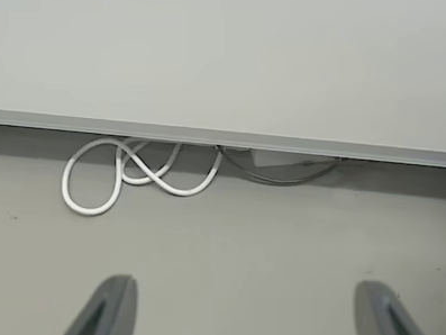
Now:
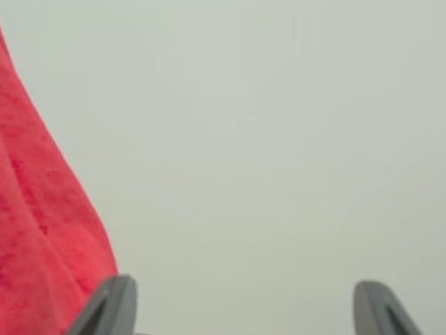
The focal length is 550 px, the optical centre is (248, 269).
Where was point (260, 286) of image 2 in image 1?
[105, 28]
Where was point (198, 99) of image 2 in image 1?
out of view
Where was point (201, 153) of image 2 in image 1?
out of view
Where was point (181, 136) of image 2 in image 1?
out of view
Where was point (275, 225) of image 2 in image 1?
out of view
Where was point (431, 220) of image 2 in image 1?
out of view
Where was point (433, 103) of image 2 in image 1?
out of view
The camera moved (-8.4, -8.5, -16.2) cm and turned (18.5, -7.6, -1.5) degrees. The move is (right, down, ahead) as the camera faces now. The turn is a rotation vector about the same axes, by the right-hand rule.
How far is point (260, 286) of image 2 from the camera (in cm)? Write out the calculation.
In image 1: (105, 28)
Lens distortion: small
Corrected for the turn = (105, 28) rotated by (-18.5, 7.6, 1.5) degrees = (193, 220)
Disparity in x = 193 - 260 = -67 px
Pixels from centre = 193 - 248 = -55 px
Depth = (focal length * move right - pixels from centre * move ahead) / disparity = (550 * (-8.4) - (-55) * (-16.2)) / (-67) = (-4620 - 891) / (-67) = -5511 / (-67) = 82.3 cm
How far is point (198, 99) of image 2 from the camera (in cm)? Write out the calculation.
In image 1: out of view, so can't triangulate
Depth by eye: about 71.6 cm
